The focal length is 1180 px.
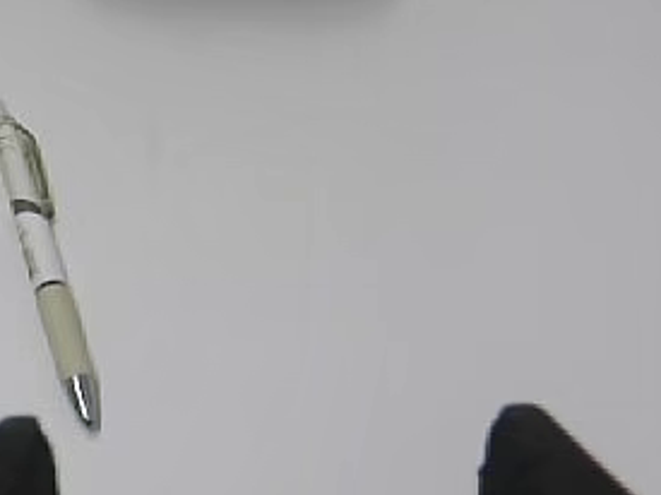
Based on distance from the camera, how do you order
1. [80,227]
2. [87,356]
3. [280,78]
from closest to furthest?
[87,356], [80,227], [280,78]

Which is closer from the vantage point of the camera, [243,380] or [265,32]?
[243,380]

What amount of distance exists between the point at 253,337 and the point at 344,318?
33 mm

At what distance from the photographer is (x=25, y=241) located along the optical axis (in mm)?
410

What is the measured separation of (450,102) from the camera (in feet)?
1.579

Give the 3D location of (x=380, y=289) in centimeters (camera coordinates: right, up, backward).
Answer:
(1.8, -1.5, -42.1)

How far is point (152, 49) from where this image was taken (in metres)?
0.485

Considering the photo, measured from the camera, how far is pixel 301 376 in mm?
397

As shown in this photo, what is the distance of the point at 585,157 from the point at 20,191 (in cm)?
21.7

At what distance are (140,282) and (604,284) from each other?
16.7 centimetres

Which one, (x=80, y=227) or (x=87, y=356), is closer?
(x=87, y=356)

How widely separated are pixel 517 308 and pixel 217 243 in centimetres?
11.0

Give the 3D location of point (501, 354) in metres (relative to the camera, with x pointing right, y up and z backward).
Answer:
(0.059, -0.037, -0.410)

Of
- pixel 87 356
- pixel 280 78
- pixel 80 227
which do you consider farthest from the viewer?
pixel 280 78

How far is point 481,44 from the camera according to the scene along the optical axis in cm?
50.3

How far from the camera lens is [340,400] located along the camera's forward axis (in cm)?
39.2

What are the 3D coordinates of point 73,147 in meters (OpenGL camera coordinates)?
(-0.098, 0.038, -0.448)

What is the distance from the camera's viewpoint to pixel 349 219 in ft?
1.442

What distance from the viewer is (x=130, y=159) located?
1.469 feet

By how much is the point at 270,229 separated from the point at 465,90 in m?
0.110

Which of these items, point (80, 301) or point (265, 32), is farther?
point (265, 32)

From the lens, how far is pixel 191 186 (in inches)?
17.41

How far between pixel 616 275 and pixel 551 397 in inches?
2.40
